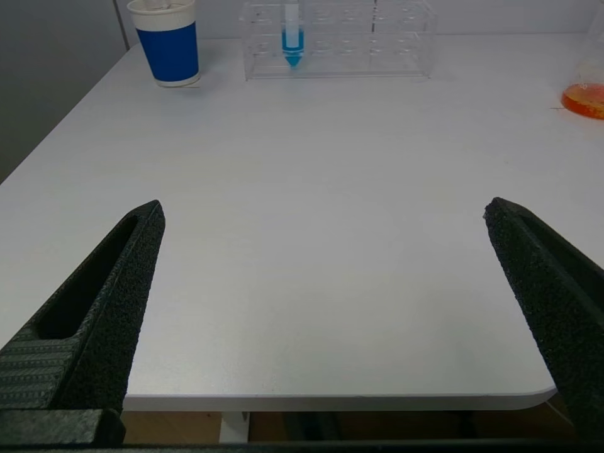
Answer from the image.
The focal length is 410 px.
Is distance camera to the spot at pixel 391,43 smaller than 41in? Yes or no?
Yes.
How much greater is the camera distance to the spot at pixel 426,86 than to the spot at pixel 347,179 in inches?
5.3in.
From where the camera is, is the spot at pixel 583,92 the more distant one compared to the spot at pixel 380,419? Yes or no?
Yes.
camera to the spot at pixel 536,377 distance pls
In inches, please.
8.7in.
